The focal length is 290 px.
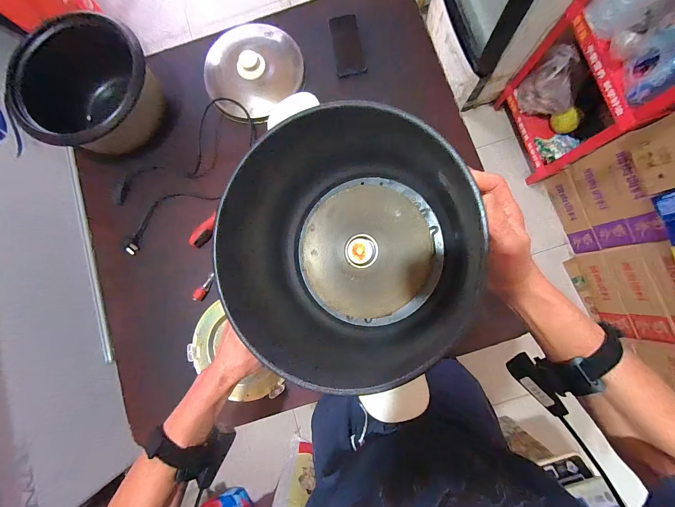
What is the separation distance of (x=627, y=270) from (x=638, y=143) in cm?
47.0

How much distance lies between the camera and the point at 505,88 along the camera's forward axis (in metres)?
1.261

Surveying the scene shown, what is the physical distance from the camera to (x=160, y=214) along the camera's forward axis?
70.3cm

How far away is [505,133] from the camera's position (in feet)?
4.546

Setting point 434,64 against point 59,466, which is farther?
point 59,466

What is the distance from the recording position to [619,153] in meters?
0.981

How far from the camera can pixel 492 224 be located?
280 millimetres

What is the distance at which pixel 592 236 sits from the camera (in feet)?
3.866

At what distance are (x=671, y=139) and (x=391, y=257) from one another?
1016 millimetres

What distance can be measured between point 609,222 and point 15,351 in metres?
1.986

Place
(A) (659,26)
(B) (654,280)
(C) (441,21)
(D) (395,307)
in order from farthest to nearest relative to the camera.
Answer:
(C) (441,21), (B) (654,280), (A) (659,26), (D) (395,307)

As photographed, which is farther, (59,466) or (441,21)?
(441,21)

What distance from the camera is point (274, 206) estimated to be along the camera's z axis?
425 millimetres

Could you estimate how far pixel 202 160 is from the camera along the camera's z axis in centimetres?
67.6

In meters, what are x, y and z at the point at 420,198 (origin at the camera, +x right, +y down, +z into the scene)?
(0.119, -0.079, 0.409)

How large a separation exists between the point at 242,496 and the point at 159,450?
1.296m

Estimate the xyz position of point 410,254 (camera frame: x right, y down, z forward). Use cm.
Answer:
(9.9, 0.1, 39.2)

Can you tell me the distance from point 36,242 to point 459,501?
4.073ft

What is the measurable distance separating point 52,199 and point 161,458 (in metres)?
1.065

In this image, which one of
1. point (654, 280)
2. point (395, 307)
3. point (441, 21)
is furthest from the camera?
point (441, 21)

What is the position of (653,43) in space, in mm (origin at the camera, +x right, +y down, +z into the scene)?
(893, -592, 809)

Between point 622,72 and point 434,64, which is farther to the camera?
point 622,72

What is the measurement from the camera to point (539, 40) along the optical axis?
1.046 meters
